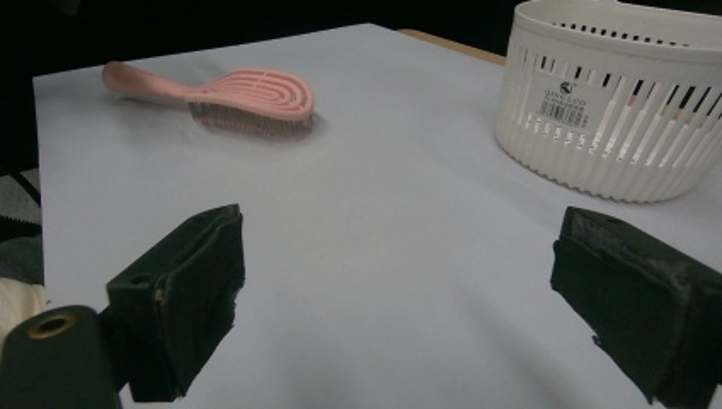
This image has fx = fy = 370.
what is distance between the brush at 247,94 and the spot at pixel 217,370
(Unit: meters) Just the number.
0.244
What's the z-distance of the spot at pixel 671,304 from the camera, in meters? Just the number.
0.065
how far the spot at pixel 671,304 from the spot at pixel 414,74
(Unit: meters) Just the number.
0.430
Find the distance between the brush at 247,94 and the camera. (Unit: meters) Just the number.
0.331
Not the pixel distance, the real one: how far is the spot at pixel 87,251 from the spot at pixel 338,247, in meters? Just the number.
0.149
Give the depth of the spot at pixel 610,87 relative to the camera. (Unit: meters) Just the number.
0.212
